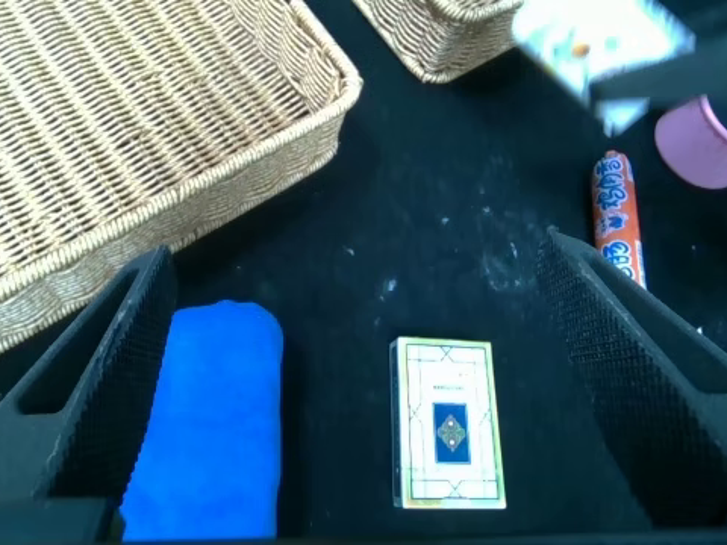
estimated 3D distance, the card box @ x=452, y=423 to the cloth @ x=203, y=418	14.2 centimeters
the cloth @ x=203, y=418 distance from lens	22.5 centimeters
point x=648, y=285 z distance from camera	38.6 centimeters
